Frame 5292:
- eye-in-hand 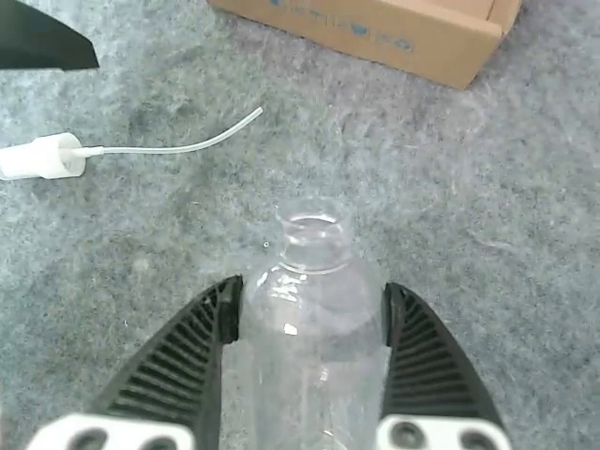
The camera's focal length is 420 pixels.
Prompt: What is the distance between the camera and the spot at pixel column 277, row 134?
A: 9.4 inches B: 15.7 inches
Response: A

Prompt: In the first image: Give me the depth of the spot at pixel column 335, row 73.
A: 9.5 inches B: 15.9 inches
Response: A

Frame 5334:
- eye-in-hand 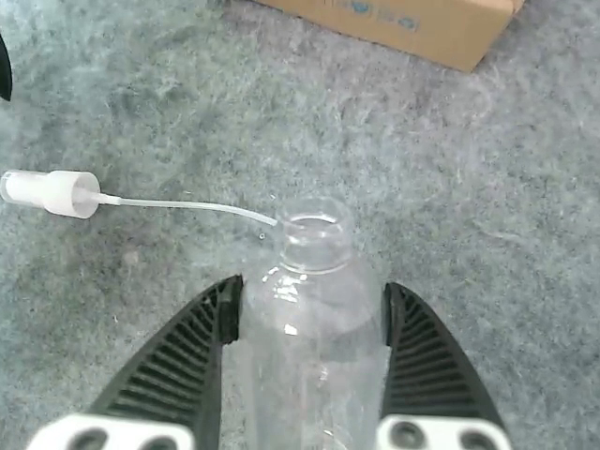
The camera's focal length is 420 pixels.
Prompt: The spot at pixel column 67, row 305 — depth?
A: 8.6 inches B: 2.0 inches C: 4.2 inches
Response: A

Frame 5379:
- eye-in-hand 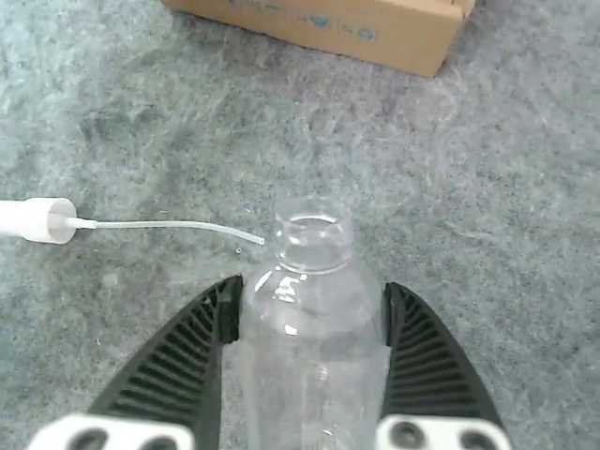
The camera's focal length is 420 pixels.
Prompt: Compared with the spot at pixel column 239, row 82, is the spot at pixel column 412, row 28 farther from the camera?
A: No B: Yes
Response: A

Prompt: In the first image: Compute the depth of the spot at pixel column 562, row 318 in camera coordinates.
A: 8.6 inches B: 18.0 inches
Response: A

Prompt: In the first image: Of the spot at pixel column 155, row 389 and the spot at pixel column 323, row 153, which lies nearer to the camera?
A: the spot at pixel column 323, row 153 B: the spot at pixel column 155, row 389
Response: B

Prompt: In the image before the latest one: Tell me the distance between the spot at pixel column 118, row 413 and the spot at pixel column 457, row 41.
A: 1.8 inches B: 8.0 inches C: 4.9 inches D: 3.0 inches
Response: B

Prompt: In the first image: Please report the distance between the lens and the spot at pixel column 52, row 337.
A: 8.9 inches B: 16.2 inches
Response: A

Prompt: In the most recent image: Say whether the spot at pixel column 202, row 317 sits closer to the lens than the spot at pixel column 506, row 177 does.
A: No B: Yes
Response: B

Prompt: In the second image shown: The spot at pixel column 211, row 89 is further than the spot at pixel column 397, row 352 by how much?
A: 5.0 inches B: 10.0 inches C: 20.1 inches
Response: A

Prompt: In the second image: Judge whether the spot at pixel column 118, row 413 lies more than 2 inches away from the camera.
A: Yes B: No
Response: A

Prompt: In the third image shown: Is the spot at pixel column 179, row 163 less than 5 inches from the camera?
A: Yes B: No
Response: B

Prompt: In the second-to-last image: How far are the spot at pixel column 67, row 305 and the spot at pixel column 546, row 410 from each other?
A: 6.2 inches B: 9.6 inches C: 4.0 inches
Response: B

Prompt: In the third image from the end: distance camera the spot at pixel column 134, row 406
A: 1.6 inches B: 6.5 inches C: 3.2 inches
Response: C

